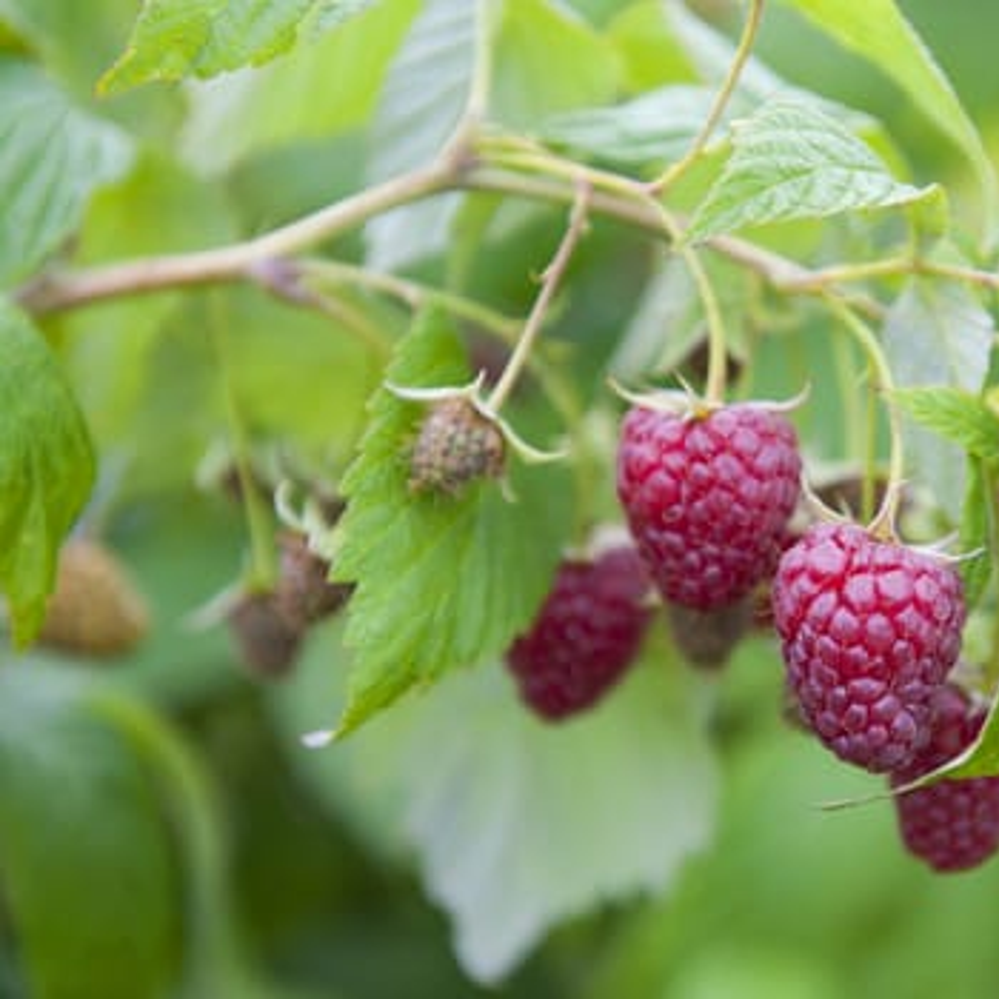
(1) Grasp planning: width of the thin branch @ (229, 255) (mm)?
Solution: 4
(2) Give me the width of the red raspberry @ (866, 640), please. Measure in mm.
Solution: 17
